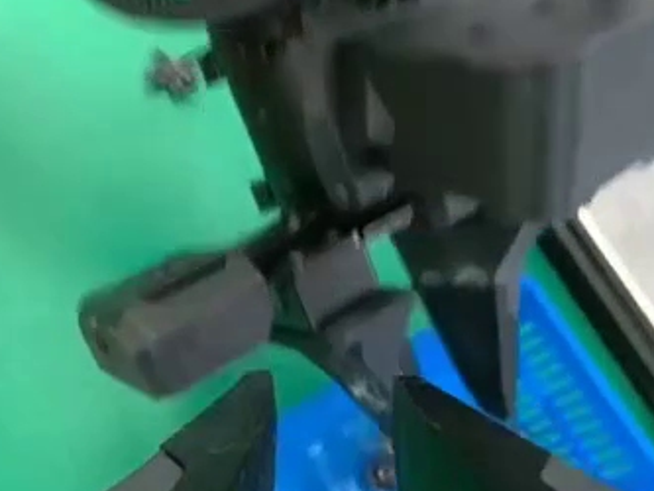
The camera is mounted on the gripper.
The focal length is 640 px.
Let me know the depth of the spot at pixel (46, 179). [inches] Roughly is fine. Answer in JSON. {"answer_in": 12}
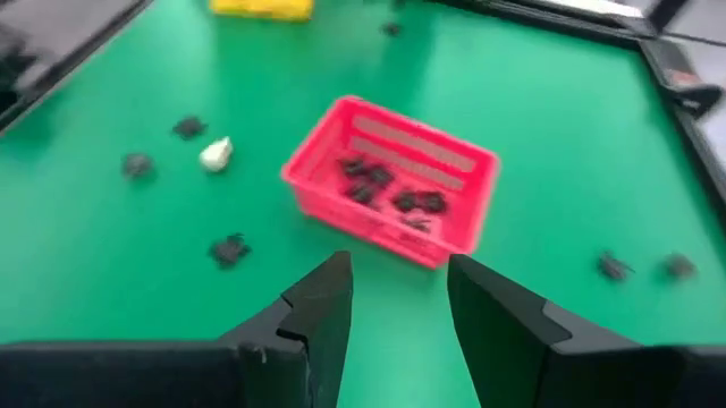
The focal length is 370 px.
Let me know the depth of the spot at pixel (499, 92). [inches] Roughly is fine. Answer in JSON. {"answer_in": 19}
